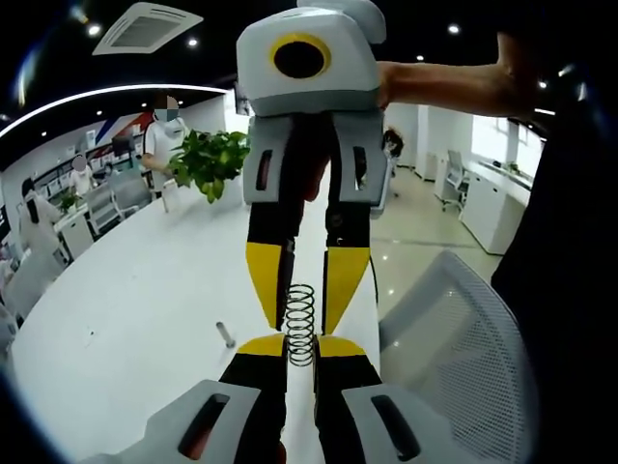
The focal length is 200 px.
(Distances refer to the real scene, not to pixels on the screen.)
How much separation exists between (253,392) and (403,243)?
214.1 cm

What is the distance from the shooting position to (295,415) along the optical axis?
0.188 m

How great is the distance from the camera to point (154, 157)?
105.8 centimetres

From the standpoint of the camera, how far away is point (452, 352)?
0.633 ft

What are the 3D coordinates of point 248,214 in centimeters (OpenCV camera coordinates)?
(-20.1, -9.8, 71.5)

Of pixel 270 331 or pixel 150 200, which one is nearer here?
pixel 270 331

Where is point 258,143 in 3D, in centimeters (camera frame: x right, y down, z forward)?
(-2.7, -5.8, 11.0)

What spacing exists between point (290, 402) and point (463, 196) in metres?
3.289

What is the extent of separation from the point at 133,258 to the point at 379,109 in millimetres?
732

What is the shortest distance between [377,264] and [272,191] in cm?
172.3

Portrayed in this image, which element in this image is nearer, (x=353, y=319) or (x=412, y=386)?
(x=412, y=386)

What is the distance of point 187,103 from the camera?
4.613m

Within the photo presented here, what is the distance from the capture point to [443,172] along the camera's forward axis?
2.568 metres

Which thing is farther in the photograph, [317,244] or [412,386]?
[317,244]

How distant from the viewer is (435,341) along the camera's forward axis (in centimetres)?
22.1

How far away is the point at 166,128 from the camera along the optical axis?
1.071 meters

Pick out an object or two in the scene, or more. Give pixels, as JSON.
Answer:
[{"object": "square air vent", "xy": [146, 27]}, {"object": "curved light strip", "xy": [107, 91]}]

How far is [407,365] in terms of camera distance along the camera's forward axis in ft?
0.817
